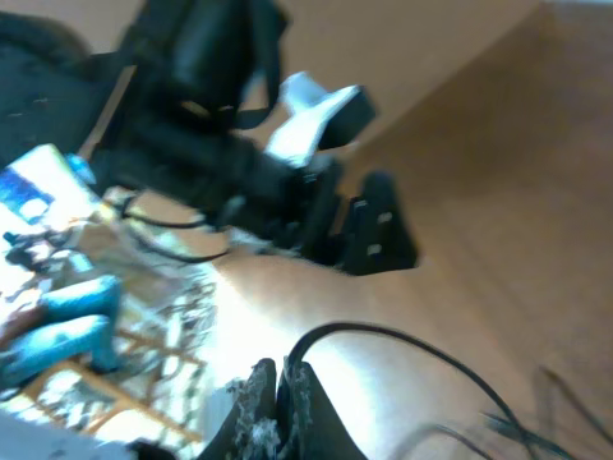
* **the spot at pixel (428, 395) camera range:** 41 centimeters
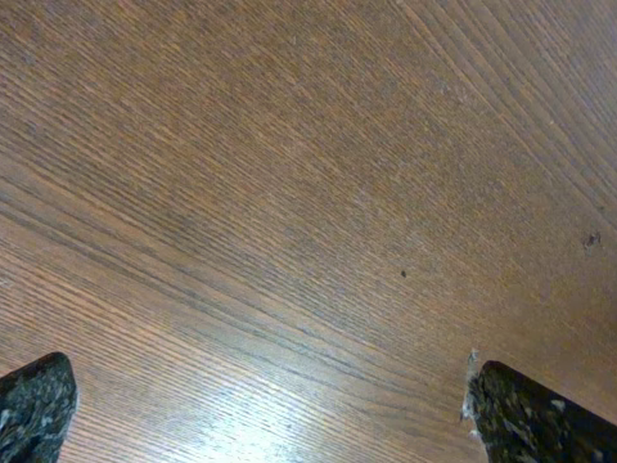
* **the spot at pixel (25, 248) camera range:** 15 centimeters
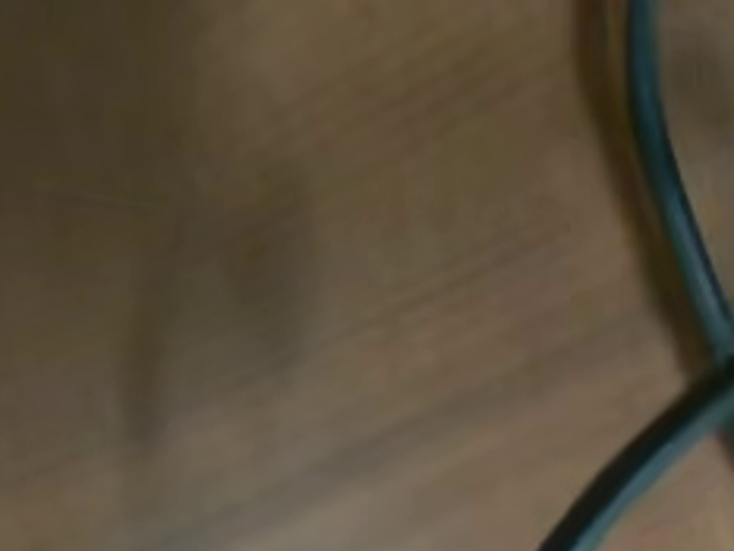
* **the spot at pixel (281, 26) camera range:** 13 centimeters
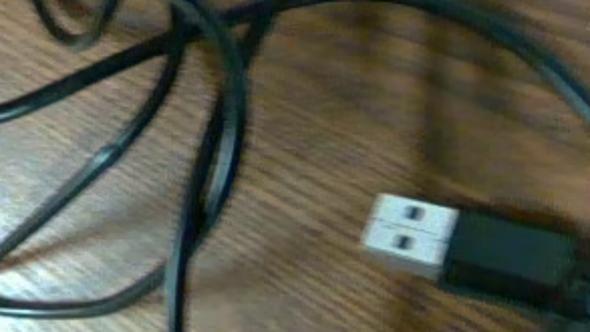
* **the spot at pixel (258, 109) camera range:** 13 centimeters
